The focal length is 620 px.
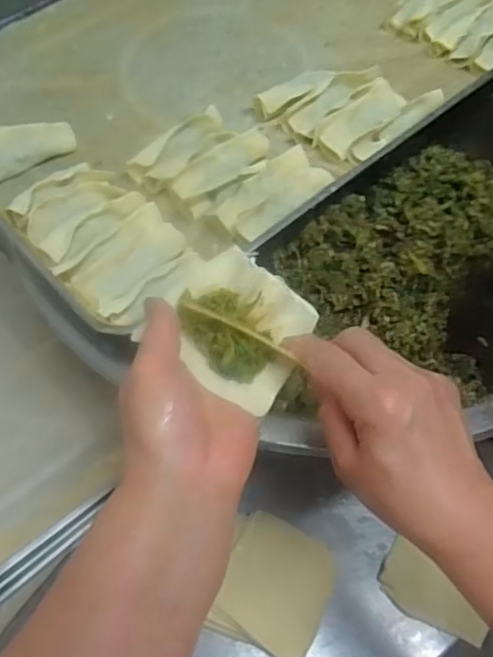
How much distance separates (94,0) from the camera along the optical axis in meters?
0.668

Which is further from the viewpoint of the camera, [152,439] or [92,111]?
[92,111]

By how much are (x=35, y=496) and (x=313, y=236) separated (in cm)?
34.0

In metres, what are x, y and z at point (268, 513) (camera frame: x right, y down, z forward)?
(0.020, 0.167, 0.548)

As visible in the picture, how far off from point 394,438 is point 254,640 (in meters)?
0.263

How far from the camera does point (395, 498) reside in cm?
32.0

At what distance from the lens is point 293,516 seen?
55.5 centimetres

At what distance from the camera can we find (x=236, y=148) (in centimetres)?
53.4

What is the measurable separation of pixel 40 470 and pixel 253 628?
0.220m

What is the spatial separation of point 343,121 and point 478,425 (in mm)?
299

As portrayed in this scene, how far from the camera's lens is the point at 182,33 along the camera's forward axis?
660 millimetres

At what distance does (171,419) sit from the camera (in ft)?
1.016

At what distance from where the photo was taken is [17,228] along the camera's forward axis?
0.477 m

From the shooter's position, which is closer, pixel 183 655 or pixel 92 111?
pixel 183 655

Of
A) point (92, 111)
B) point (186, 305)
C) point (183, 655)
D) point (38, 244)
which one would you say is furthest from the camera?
point (92, 111)

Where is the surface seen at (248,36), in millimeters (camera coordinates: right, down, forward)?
(1, -307, 666)

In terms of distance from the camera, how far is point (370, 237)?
0.575 metres

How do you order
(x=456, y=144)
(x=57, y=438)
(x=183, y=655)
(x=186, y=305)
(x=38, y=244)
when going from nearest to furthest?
(x=183, y=655) < (x=186, y=305) < (x=38, y=244) < (x=57, y=438) < (x=456, y=144)

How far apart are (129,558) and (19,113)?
457 mm

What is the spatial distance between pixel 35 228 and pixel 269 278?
21.4cm

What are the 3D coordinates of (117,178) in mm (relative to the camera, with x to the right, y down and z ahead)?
(-116, -134, 553)

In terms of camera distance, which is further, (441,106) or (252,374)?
(441,106)

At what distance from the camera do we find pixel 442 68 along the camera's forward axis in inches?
25.27
